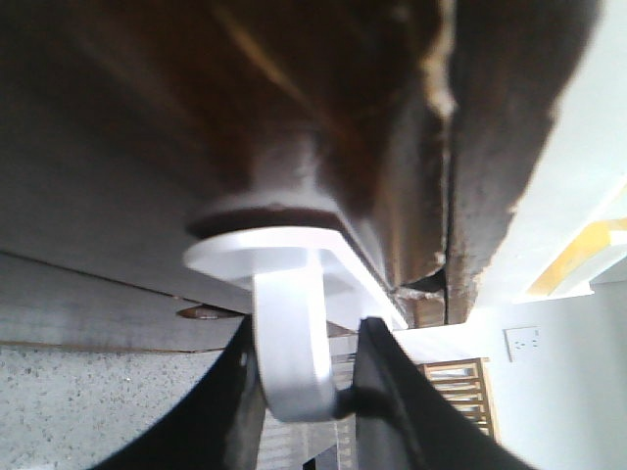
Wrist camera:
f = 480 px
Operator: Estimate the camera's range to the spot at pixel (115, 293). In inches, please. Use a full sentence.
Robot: The range from the camera to the spot at pixel (115, 293) is 4.9 inches.
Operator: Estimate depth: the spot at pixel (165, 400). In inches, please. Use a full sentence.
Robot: The spot at pixel (165, 400) is at a depth of 13.5 inches.
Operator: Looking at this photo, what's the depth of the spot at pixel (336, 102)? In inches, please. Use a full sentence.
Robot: In this image, the depth of the spot at pixel (336, 102) is roughly 2.0 inches.
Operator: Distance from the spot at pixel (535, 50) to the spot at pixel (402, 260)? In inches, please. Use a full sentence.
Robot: The real-world distance between the spot at pixel (402, 260) and the spot at pixel (535, 50) is approximately 3.1 inches.
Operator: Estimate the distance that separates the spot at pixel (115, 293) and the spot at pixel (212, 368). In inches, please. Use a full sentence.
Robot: The distance from the spot at pixel (115, 293) to the spot at pixel (212, 368) is 2.0 inches.
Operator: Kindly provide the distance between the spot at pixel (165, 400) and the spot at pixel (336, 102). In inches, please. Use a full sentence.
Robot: The vector from the spot at pixel (165, 400) to the spot at pixel (336, 102) has a length of 13.4 inches.
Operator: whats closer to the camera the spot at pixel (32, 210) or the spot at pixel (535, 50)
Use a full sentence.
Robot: Of the spot at pixel (32, 210) and the spot at pixel (535, 50), the shallower in depth is the spot at pixel (535, 50).
